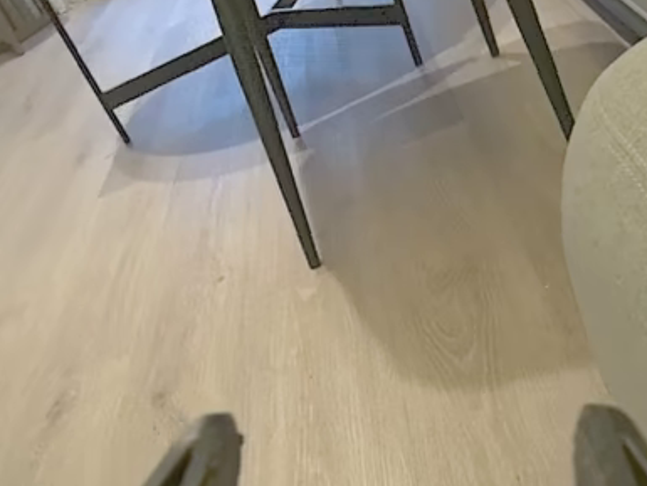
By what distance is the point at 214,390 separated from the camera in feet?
3.21

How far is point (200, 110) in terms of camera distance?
6.066 feet

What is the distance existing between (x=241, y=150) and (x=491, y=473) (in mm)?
996

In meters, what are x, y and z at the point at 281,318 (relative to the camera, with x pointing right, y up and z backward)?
(-0.052, -0.097, -1.050)

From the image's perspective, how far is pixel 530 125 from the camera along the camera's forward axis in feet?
3.86

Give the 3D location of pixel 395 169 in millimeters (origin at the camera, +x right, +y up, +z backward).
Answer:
(110, 110, -1243)

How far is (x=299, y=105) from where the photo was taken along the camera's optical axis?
1.63 m

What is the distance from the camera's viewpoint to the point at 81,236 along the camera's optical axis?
5.072 ft

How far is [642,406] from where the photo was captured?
1.331 feet

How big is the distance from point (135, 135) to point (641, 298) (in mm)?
1631

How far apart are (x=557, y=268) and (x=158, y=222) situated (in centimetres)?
78.2

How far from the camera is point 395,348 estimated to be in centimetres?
90.0

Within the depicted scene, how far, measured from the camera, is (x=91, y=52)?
2.79m

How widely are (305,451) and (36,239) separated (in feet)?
3.21

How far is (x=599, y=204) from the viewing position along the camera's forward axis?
1.494ft

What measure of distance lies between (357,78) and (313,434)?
3.026ft

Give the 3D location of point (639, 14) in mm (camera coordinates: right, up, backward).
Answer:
(424, 307, -1093)

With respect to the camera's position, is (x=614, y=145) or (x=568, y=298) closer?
(x=614, y=145)

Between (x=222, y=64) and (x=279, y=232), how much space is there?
0.94 metres
